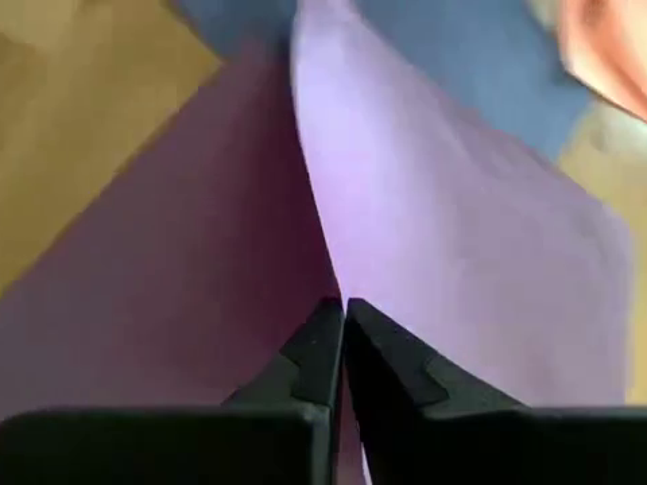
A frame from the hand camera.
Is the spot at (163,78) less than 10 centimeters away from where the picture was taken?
No.
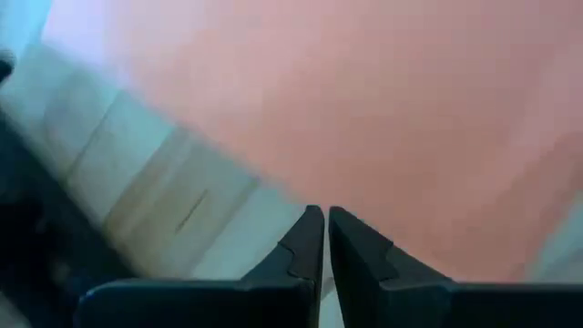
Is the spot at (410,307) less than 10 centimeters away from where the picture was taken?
Yes.
